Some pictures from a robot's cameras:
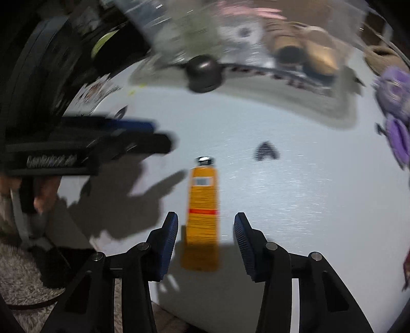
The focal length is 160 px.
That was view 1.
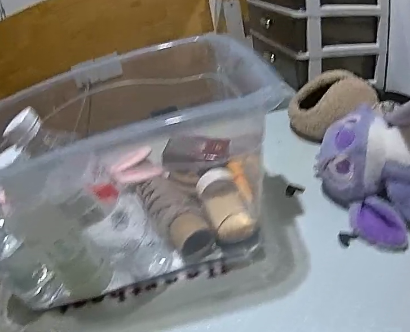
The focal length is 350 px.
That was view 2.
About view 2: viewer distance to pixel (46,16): 99.4 centimetres.
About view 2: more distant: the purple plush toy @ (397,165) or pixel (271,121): Pixel (271,121).
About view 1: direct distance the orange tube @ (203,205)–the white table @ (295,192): 9.2 centimetres.
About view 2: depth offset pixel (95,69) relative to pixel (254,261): 7.3 centimetres.
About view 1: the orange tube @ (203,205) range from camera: 15.4 centimetres.
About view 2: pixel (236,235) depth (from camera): 37.2 centimetres.
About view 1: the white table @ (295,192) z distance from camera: 13.9 centimetres.
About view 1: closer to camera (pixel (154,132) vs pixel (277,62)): Pixel (154,132).
